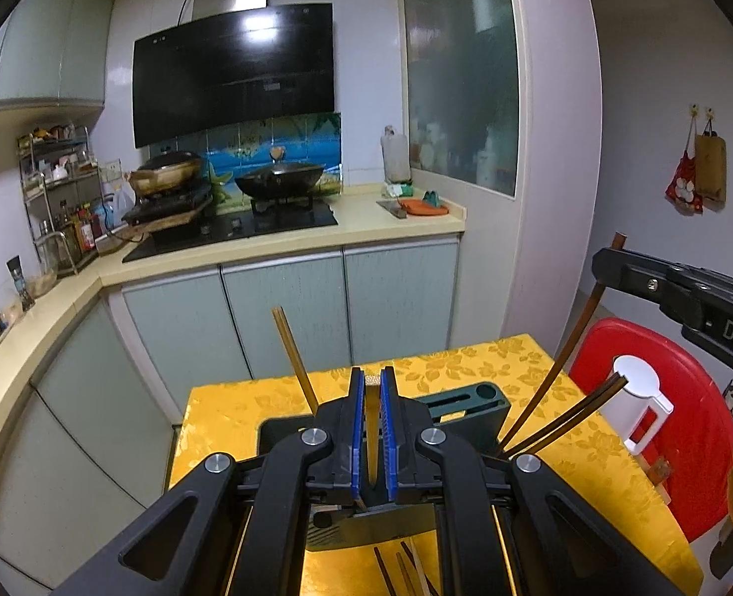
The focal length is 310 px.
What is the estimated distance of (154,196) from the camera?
83.5cm

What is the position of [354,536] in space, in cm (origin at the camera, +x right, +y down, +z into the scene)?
(-1.2, 23.0, 23.0)

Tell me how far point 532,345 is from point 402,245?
505 mm

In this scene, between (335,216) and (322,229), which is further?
(335,216)

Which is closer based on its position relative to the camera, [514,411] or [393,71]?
[514,411]

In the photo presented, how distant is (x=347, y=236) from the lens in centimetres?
86.2

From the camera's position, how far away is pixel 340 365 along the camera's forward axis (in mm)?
1086

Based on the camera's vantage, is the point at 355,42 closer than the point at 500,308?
No

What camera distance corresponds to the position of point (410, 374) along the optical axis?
1.638ft

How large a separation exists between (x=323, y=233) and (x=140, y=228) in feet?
2.025

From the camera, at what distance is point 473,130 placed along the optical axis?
77.8cm

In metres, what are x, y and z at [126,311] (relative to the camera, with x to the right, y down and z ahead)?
(-0.787, 0.039, 0.777)

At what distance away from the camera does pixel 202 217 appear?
1042 mm

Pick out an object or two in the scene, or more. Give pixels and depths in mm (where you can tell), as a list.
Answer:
- dark utensil holder [468,405]: 238 mm
- red stool [691,371]
- stove [239,227]: 935 mm
- yellow table [248,411]: 433 mm
- light wooden chopstick [371,420]
- white mug [637,396]

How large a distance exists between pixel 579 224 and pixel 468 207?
35.5 cm

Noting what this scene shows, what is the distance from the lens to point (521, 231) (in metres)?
0.676

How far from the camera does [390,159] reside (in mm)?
1237

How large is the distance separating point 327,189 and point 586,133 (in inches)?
42.09
